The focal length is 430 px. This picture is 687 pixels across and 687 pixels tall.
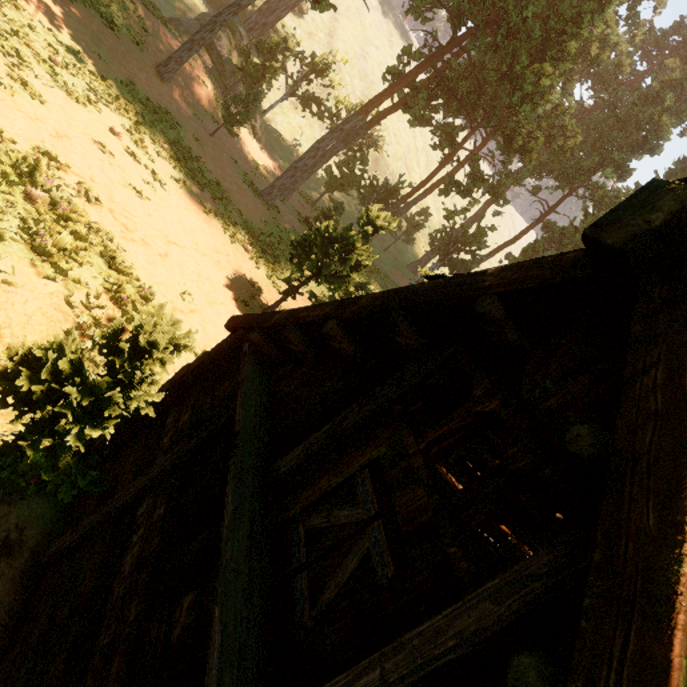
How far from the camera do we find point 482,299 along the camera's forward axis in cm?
336

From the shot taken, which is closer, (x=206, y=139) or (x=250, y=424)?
(x=250, y=424)

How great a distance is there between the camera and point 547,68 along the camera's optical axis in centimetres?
1992

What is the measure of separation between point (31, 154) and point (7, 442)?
6445 mm

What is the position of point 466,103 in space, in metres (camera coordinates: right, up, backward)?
(8.09, 15.84, -26.63)

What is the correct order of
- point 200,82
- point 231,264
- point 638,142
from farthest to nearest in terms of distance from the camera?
point 638,142, point 200,82, point 231,264

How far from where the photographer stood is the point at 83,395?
5.31 m

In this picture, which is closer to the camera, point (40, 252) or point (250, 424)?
point (250, 424)

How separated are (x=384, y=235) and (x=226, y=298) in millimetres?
34728

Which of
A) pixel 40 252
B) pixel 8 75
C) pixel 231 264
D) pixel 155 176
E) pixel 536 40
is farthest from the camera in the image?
pixel 536 40

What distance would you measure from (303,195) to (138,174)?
22596 millimetres

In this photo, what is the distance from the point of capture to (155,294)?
1044cm

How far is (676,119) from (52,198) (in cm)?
4589

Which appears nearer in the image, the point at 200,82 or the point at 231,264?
the point at 231,264

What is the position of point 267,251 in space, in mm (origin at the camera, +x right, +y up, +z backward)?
(-4043, 5009, -22740)

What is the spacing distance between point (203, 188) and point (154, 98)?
482 centimetres

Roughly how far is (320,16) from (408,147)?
20.4m

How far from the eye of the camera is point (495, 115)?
25.3 m

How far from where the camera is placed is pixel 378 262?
133 ft

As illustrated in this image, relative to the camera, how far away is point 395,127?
194 feet

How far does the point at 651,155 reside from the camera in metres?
34.4

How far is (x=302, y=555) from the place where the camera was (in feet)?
12.3

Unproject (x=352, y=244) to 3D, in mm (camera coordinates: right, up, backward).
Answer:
(351, 3567, -14995)
